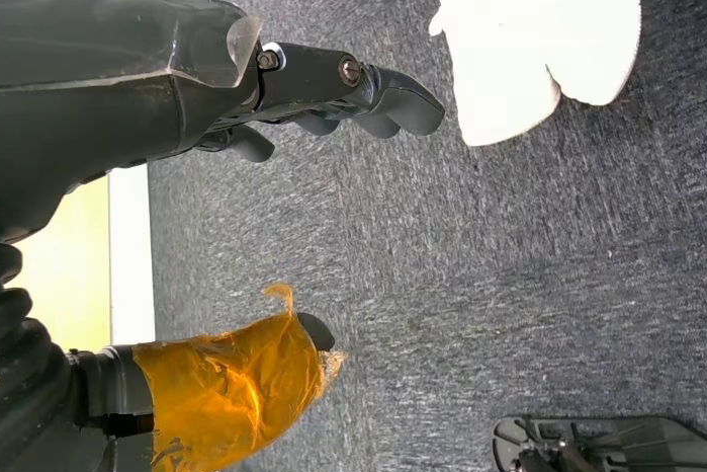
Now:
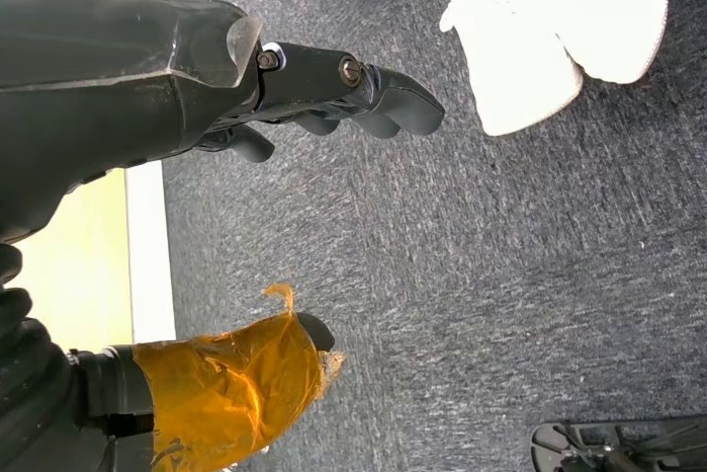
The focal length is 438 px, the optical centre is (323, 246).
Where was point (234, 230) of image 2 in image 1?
[217, 211]
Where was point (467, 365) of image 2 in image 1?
[438, 358]
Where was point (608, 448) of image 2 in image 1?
[562, 443]
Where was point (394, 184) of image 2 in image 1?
[379, 178]
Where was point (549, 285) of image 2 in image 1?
[521, 286]
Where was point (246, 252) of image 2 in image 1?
[228, 235]
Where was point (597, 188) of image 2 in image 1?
[572, 196]
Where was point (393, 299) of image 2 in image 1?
[371, 290]
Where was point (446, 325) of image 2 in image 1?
[420, 319]
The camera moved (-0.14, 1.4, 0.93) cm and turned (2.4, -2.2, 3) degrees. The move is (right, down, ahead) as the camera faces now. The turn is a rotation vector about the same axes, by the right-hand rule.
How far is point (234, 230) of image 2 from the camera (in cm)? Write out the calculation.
In image 1: (217, 211)
Lens distortion: small
Without the rotation = (217, 211) rotated by (-2.4, 2.2, -3) degrees = (234, 235)
Shift in y = 235 - 230 = 5 px, too small to triangulate
Depth by eye ≈ 114.1 cm
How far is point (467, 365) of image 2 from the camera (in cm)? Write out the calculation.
In image 1: (438, 358)
Lens distortion: small
Without the rotation = (438, 358) rotated by (-2.4, 2.2, -3) degrees = (464, 372)
Shift in y = 372 - 365 = 7 px, too small to triangulate
Depth by eye ≈ 64.6 cm
